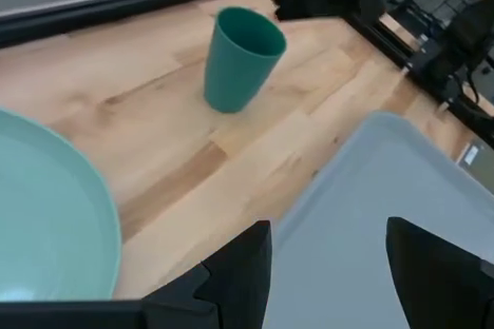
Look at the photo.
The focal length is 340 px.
Hey, how wide's the cup in centimeters? -> Approximately 6.6 cm.
Determine the length of the cup. Answer in centimeters. -> Approximately 12.0 cm.
Can you tell how far the plate at x=38, y=238 is from the camera in centimeters? -> Approximately 26.1 cm.
